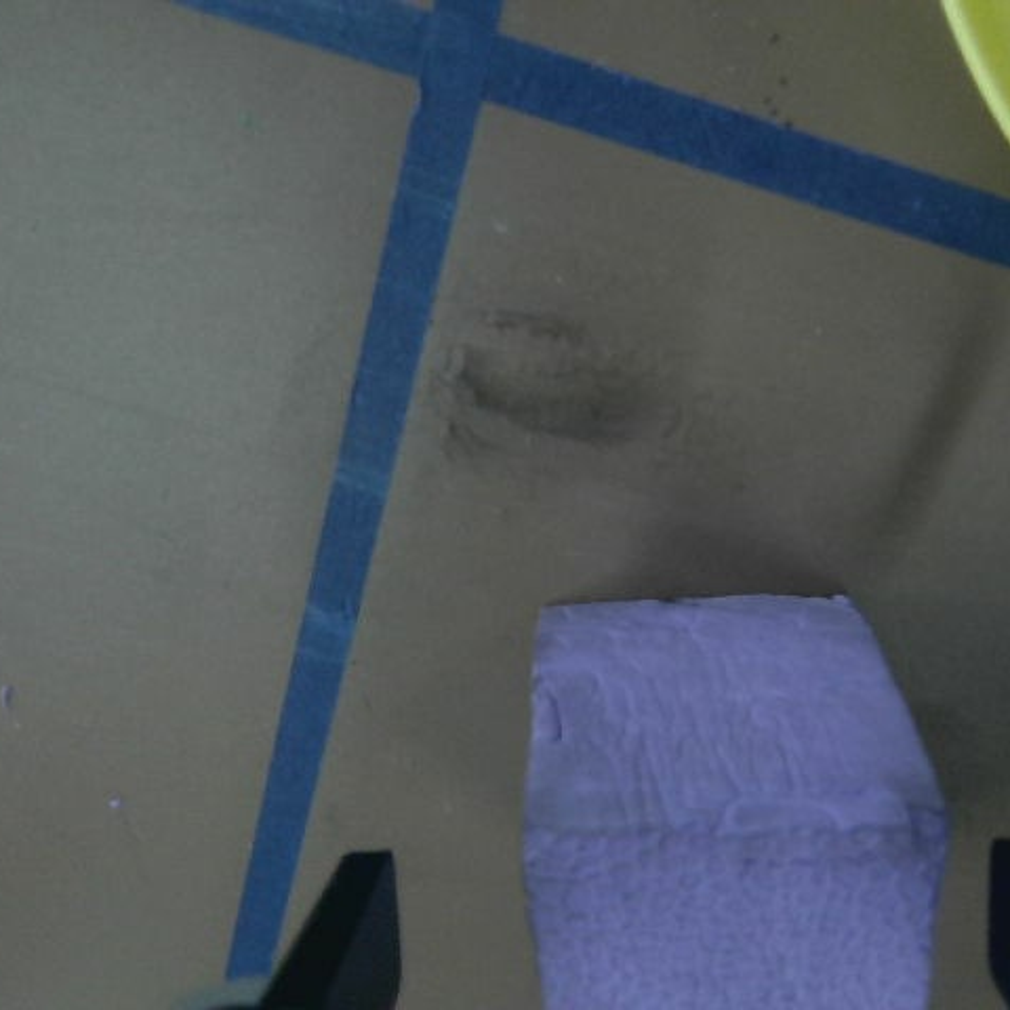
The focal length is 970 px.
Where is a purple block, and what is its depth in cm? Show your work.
Location: (737, 832)
Opposite edges: (527, 803), (941, 803)
Span in the image = 941 − 527 = 414 px
Real span ≈ 5.4 cm
Depth = focal length × real span ÷ span in the image = 970 × 5.4 ÷ 414 = 12.7 cm
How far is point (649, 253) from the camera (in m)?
0.160
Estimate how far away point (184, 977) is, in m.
0.221
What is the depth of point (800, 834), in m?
0.123
